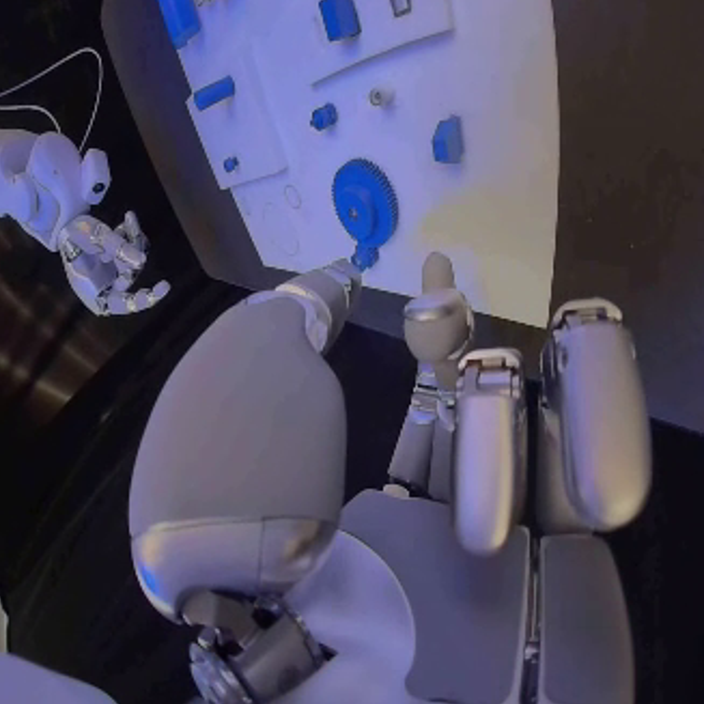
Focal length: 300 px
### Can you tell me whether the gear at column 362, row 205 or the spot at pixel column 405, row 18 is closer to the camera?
the spot at pixel column 405, row 18

